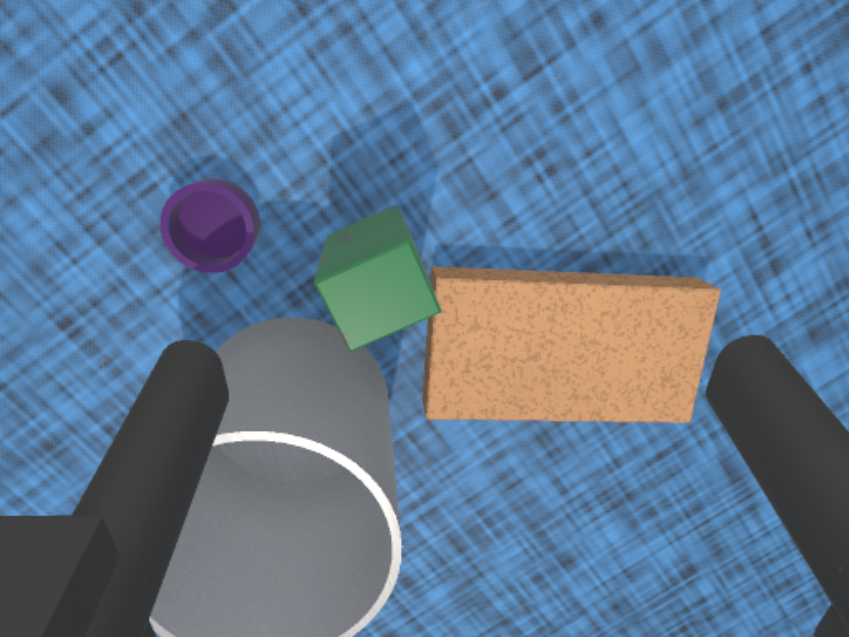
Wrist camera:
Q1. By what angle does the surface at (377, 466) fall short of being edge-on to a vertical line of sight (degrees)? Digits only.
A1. 0

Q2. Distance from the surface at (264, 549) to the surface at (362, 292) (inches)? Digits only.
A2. 4.7

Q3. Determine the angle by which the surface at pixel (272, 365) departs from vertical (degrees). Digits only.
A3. 0

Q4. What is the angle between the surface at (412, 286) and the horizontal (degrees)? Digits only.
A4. 0

